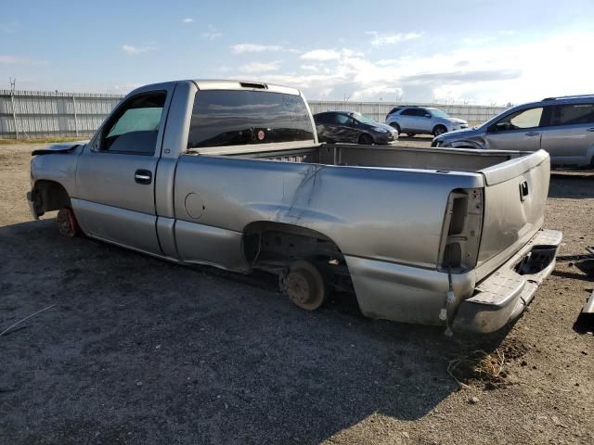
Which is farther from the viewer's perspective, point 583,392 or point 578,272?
point 578,272

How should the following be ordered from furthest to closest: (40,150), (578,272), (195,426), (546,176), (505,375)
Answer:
(40,150) > (578,272) > (546,176) > (505,375) > (195,426)

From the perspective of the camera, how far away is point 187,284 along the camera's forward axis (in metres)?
4.55

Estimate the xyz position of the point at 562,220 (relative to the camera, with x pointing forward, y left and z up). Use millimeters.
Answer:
(7195, -4003, 35)

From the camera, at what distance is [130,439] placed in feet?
8.10

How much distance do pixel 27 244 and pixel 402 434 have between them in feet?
17.1

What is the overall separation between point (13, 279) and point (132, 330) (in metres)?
1.87

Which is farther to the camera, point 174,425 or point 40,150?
point 40,150

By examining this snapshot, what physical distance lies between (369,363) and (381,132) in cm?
1713

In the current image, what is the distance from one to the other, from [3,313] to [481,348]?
3757 millimetres

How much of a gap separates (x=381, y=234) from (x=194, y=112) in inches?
87.3

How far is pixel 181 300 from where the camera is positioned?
13.8 feet

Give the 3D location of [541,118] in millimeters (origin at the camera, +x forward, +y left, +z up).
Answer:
(10984, -5620, 2400)

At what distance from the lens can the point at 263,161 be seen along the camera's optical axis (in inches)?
145

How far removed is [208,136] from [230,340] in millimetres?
1963

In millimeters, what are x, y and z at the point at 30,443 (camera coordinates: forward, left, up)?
(2436, 1360, -1128)

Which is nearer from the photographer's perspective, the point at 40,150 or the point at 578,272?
the point at 578,272

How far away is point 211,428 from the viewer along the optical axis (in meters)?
2.55

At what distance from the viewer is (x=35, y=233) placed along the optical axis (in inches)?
252

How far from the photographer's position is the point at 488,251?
3.08m

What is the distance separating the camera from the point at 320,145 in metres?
5.65

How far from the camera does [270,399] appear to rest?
2814mm

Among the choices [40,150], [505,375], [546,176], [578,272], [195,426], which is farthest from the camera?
[40,150]
